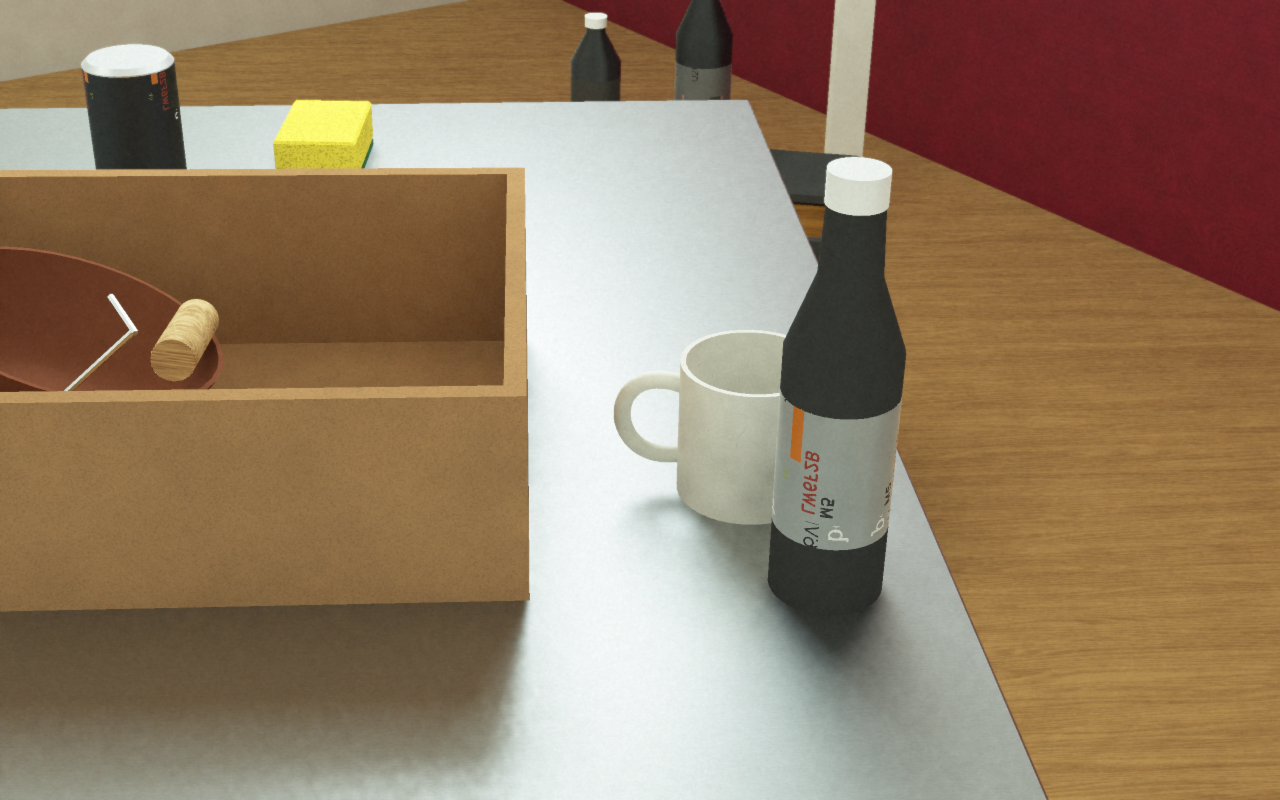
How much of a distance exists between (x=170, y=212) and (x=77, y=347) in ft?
0.381

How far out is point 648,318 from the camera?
118.2cm

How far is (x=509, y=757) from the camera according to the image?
78.6 centimetres

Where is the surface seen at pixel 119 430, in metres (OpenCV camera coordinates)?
(-0.249, 0.015, 0.830)

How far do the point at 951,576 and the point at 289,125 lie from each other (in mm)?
721

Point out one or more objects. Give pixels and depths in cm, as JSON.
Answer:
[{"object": "sponge", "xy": [325, 135], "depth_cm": 137.2}, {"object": "cylinder", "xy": [184, 340], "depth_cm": 92.9}]

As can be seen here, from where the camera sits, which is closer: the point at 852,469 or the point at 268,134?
the point at 852,469

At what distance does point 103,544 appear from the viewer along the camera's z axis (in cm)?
86.0

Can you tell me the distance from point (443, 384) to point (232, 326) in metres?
0.151

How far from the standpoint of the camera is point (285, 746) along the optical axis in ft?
2.590

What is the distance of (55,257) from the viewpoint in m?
1.015

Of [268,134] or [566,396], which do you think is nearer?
[566,396]

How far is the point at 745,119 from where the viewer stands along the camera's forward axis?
1.533 metres

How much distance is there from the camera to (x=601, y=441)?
40.76 inches

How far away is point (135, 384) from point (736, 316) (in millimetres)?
404

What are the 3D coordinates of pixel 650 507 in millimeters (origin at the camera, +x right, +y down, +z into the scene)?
(6, 60, 972)

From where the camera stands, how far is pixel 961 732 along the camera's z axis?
31.76 inches

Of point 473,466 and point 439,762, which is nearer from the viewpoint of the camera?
point 439,762
